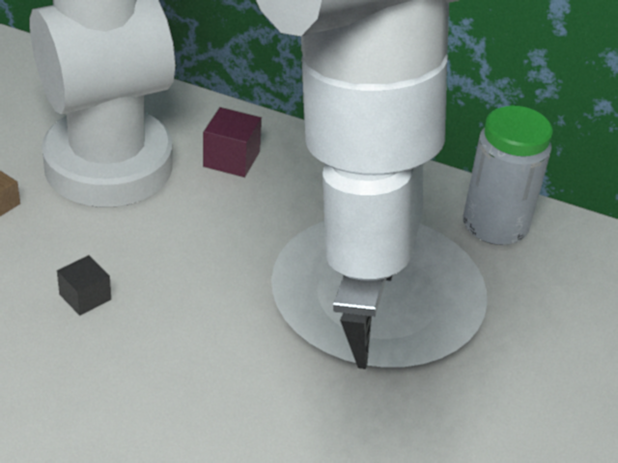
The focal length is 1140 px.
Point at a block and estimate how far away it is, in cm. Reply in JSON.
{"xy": [84, 285], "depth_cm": 95.9}
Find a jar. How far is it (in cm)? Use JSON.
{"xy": [507, 175], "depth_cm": 101.9}
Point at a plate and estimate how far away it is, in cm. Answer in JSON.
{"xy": [408, 307], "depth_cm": 100.6}
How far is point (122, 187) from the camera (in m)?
1.06
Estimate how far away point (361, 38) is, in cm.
53.1
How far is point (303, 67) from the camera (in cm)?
57.0
